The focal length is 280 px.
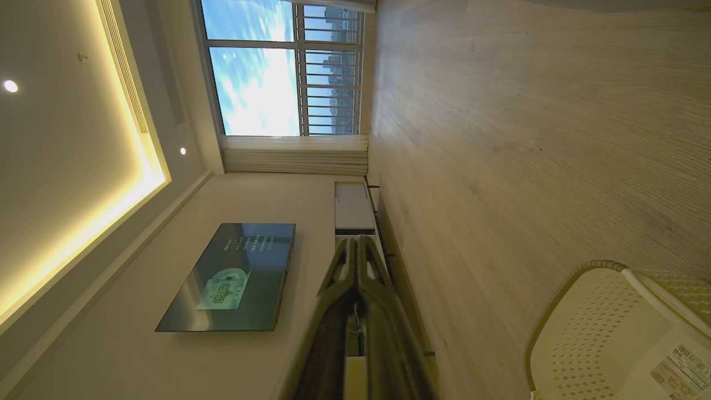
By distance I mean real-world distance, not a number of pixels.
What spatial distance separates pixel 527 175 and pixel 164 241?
118.09 inches

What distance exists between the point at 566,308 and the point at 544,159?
1.222ft

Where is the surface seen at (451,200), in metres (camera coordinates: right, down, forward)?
(0.415, 0.005, 1.212)

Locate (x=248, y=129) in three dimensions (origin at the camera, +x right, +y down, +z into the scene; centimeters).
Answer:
(-158.7, -105.2, 416.0)

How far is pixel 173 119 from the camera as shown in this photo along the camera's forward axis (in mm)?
3355

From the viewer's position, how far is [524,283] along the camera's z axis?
74.6 cm

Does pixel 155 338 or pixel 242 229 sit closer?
pixel 155 338

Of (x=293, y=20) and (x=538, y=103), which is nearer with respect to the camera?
(x=538, y=103)

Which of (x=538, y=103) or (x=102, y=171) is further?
(x=102, y=171)

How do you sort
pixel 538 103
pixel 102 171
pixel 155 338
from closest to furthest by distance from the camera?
pixel 538 103, pixel 155 338, pixel 102 171

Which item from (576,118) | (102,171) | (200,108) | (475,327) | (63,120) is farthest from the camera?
(200,108)

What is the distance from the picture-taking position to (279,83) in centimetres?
391.6

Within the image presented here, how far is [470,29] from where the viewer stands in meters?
1.019

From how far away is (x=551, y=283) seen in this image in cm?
64.7

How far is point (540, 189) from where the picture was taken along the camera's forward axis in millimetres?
681

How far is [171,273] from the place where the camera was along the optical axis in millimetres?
2248

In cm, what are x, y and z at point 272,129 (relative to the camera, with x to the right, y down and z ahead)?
(-123.8, -104.4, 416.9)

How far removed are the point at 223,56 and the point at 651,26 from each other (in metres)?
4.399

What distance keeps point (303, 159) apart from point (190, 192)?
149.2cm

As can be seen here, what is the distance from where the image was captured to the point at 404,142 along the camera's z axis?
79.54 inches

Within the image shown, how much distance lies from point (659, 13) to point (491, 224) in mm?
622

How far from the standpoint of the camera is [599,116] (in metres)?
0.517

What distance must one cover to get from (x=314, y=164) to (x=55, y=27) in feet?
9.361
